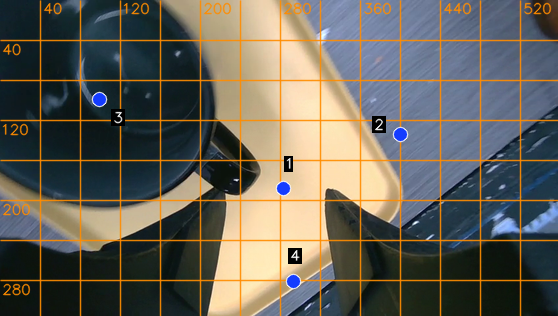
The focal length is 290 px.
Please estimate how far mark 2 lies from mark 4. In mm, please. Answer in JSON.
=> {"result_mm": 165}
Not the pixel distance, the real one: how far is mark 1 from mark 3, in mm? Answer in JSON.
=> {"result_mm": 141}
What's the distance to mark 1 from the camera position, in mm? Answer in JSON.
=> {"result_mm": 234}
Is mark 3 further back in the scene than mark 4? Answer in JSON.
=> {"result": false}
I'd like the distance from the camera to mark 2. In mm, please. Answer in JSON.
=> {"result_mm": 237}
